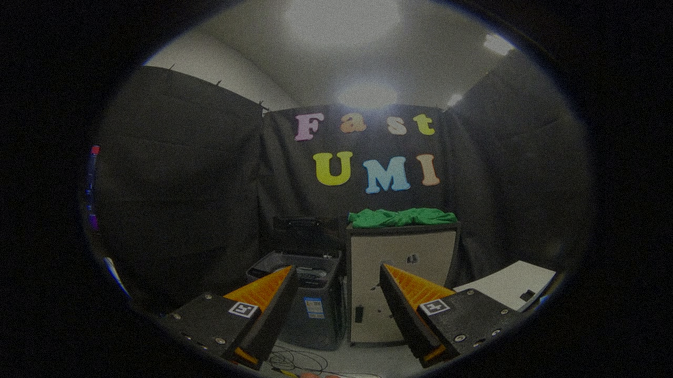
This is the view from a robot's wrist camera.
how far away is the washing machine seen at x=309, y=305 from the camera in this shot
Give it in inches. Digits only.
21.1

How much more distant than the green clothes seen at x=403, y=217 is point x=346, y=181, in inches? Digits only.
34.2

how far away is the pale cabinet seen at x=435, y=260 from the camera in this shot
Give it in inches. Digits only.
19.2

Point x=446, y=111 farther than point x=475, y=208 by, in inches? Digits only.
13.0

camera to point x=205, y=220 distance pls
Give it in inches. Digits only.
29.6

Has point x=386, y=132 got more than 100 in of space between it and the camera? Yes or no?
no

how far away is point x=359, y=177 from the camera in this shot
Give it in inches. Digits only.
54.8

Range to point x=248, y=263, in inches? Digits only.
39.7

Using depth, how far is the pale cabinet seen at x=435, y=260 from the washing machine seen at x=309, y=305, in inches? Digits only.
19.9

